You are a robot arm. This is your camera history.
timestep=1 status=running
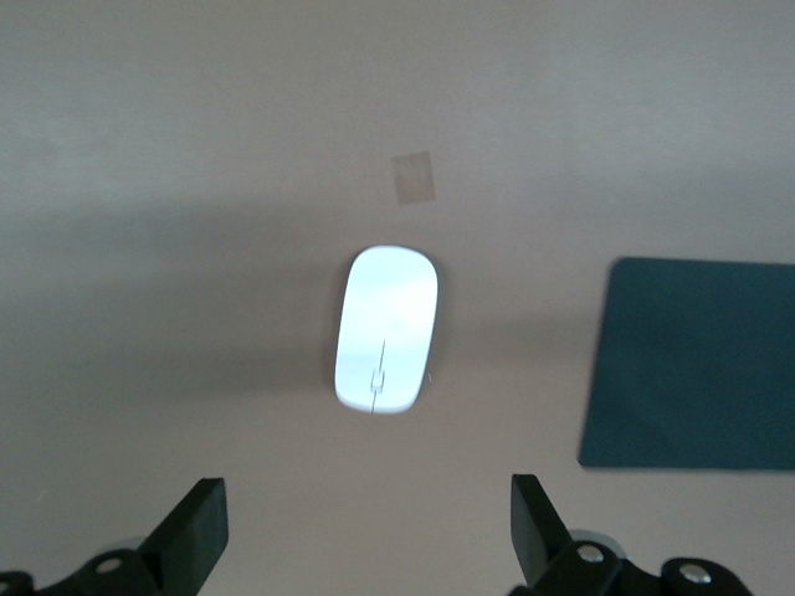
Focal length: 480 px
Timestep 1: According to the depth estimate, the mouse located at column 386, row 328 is 12.4 inches from the camera.
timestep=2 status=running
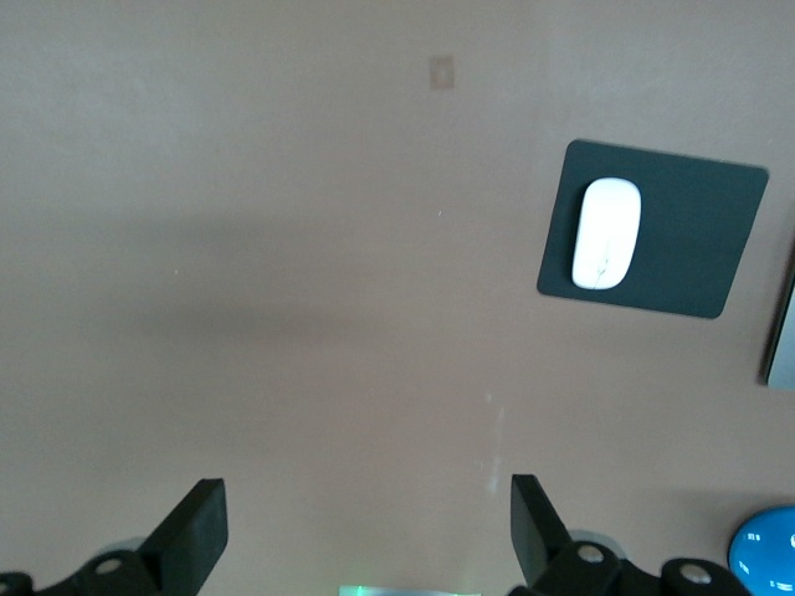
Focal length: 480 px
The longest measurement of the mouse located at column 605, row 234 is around 4.5 inches.
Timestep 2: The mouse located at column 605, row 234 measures 2.3 inches across.
